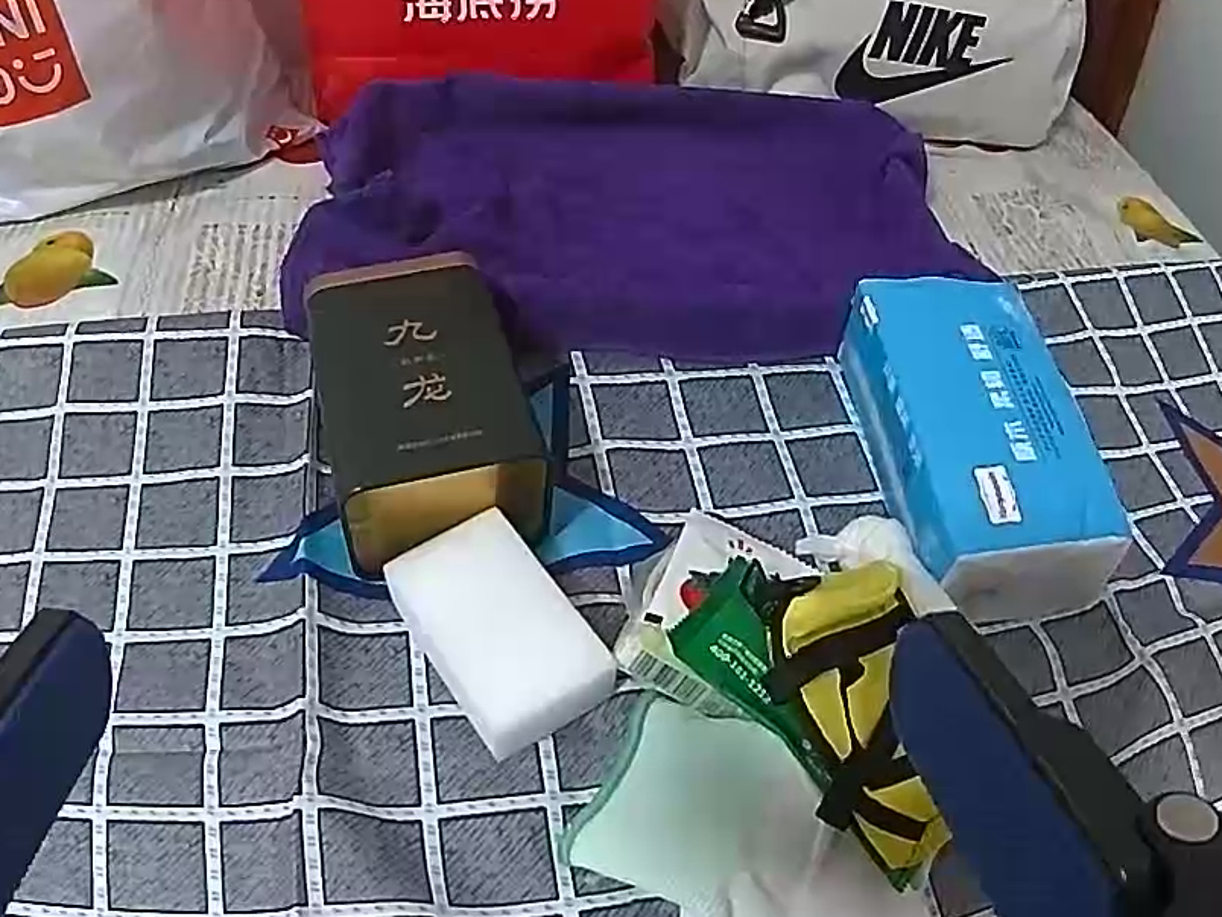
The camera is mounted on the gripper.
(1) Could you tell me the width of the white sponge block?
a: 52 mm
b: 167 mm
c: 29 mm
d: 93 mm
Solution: a
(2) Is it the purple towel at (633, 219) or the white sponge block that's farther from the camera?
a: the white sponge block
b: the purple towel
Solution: b
